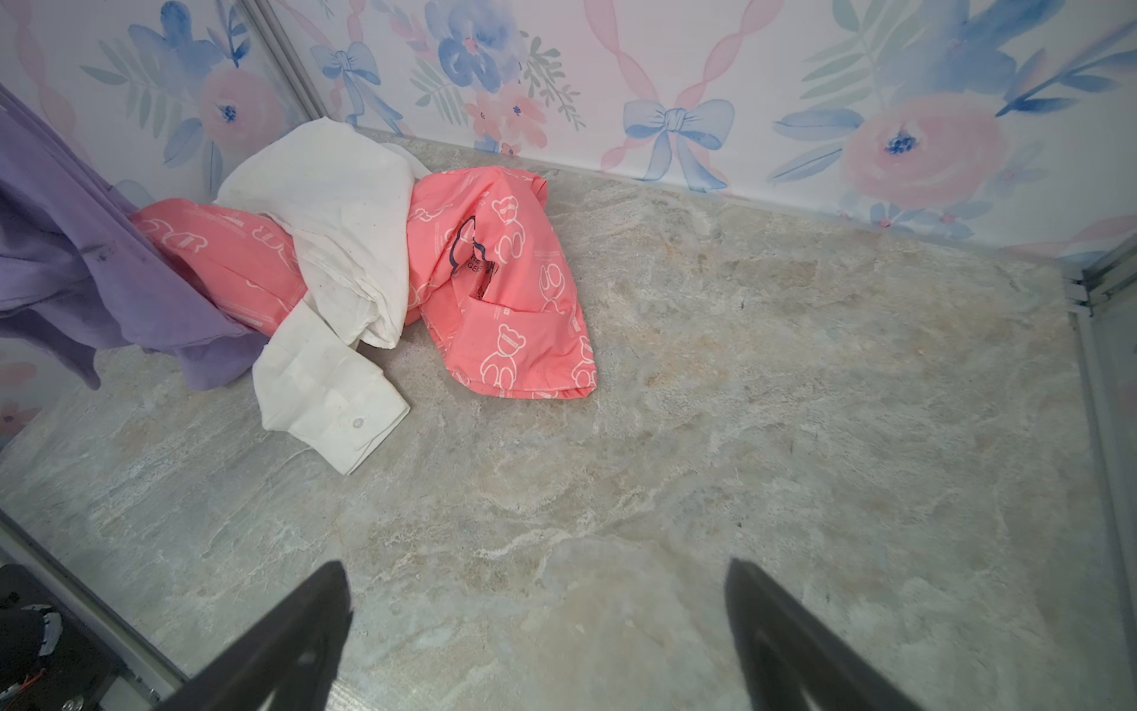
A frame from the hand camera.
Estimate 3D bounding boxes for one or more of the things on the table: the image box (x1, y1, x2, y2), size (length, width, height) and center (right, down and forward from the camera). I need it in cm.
- pink printed garment: [406, 167, 597, 399]; [25.7, 19.9, 13.8]; [-8.5, -9.3, 44.7] cm

